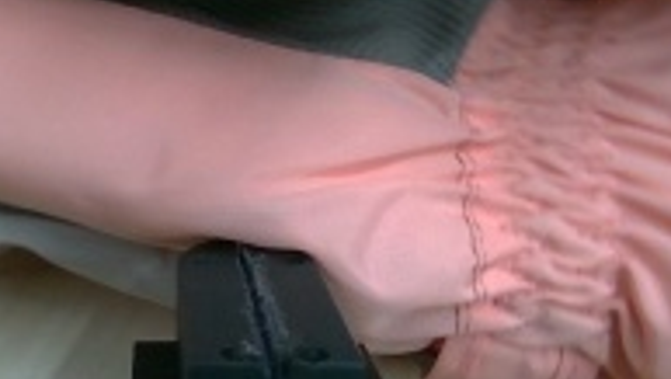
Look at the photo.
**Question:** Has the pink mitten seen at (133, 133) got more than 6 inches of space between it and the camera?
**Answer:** no

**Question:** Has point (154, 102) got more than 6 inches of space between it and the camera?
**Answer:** no

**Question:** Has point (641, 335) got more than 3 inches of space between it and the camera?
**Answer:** yes

